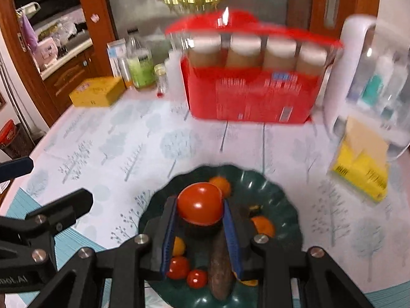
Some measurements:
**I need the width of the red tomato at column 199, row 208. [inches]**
1.1 in.

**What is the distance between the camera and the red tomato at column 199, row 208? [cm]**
10.3 cm.

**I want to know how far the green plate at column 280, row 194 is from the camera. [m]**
0.272 m.

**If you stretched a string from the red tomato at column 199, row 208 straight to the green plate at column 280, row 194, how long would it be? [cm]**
21.3 cm.

